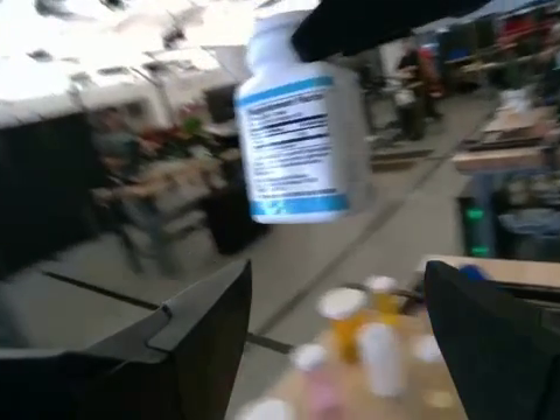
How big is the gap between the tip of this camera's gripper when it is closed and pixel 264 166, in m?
0.07

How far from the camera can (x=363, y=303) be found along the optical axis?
384 mm

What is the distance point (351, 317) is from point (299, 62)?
28.9 cm

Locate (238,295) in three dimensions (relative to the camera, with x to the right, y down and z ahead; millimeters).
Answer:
(-9, 20, 89)

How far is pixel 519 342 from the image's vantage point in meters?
0.06

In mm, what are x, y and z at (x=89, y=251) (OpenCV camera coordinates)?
(-2195, 481, 4547)

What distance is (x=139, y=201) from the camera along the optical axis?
3.16 metres

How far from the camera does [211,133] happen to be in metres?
3.77

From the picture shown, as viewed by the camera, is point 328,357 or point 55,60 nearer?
point 328,357

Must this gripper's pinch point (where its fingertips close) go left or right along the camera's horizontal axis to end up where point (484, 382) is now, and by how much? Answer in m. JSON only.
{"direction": "right", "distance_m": 0.023}

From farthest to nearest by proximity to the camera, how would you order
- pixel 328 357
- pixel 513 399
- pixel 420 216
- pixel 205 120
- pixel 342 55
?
pixel 205 120, pixel 420 216, pixel 328 357, pixel 342 55, pixel 513 399

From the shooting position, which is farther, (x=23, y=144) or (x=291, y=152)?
(x=23, y=144)

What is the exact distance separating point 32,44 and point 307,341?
389.0 cm

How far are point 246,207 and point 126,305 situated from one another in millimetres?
1218

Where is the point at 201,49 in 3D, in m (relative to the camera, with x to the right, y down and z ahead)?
(-0.913, -1.884, 4.526)

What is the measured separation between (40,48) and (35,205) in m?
1.56

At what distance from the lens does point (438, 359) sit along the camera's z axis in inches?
11.65

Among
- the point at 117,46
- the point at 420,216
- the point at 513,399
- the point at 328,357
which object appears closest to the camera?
the point at 513,399

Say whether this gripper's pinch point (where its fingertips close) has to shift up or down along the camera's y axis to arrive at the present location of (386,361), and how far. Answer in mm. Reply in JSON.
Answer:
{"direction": "down", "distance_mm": 115}

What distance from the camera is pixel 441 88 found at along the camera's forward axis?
474.4cm

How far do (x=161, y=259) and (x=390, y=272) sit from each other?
1.92m

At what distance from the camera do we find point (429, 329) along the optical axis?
39.9cm

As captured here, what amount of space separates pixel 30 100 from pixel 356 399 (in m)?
4.55

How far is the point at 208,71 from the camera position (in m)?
4.60

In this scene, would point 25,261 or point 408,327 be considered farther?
point 25,261

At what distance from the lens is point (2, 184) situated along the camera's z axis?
3.85 meters

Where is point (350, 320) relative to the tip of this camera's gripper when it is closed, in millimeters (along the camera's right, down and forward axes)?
(53, 92, 270)
